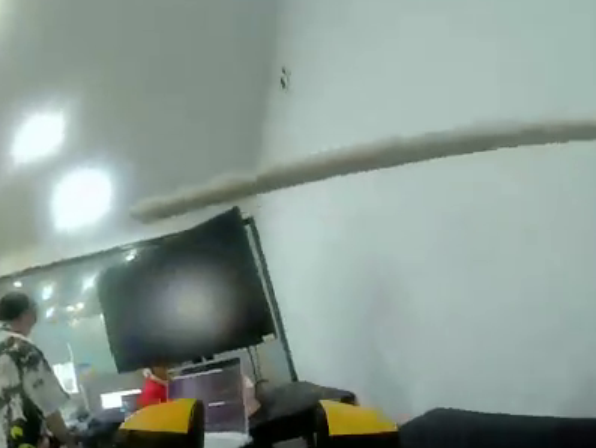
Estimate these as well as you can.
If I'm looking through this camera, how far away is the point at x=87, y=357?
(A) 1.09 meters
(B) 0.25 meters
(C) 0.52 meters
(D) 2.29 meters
D
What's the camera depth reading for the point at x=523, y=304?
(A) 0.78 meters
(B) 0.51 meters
B
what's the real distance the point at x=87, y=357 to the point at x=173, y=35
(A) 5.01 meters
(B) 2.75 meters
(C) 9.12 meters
B
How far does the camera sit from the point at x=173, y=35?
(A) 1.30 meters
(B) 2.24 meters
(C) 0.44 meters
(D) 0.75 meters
A
